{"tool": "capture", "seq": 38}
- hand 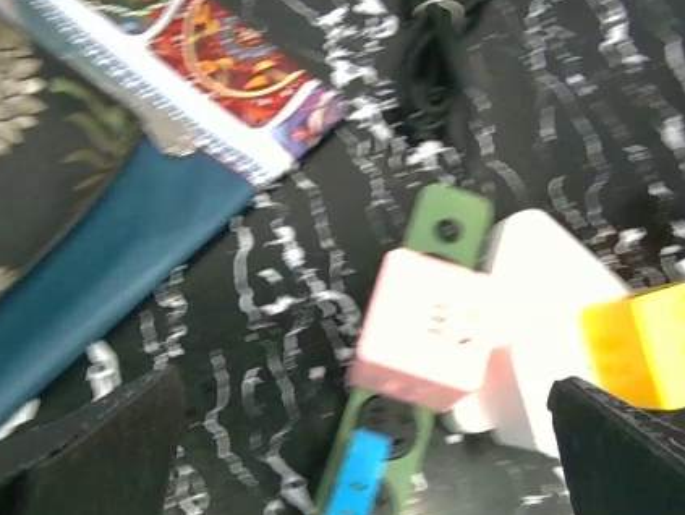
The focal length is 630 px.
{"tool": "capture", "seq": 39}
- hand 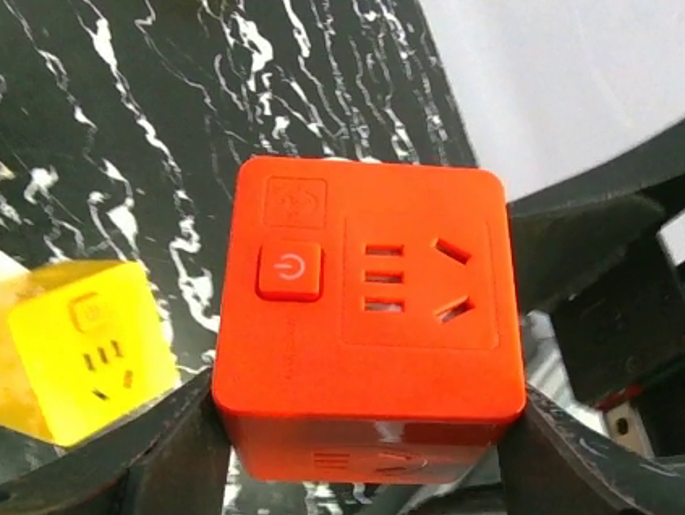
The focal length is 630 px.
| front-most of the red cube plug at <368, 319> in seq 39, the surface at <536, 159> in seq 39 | The red cube plug at <368, 319> in seq 39. |
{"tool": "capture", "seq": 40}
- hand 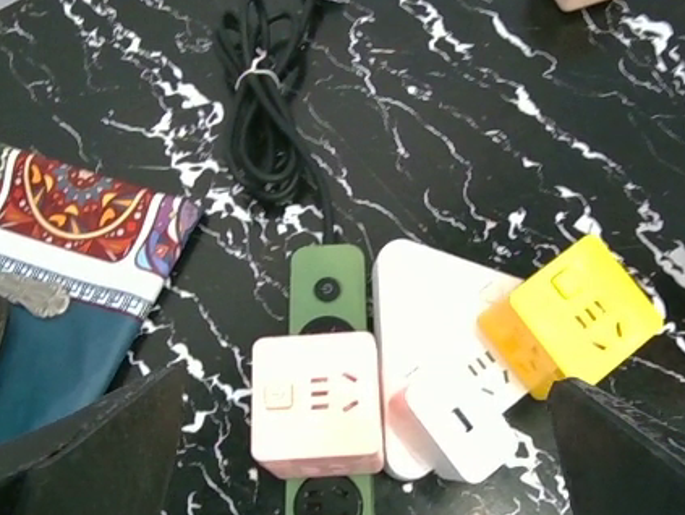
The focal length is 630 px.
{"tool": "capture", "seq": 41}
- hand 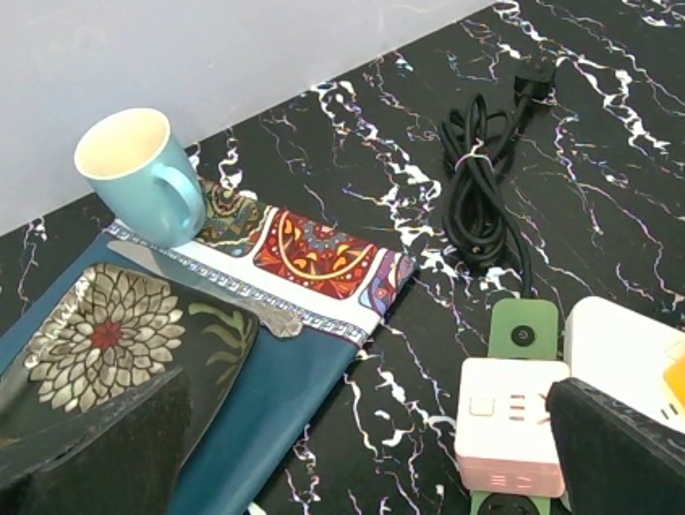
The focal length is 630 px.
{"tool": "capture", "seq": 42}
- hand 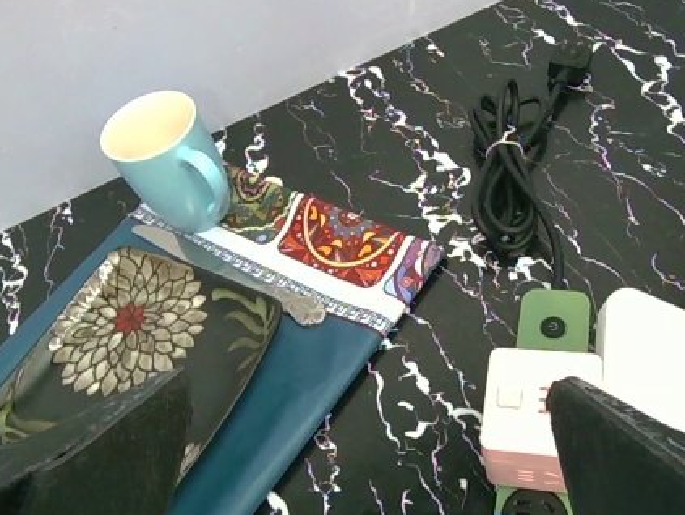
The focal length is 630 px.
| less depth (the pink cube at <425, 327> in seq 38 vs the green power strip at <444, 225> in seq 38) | The pink cube. |
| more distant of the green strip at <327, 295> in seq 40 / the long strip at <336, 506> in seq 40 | The green strip. |
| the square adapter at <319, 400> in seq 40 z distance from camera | 28.9 cm. |
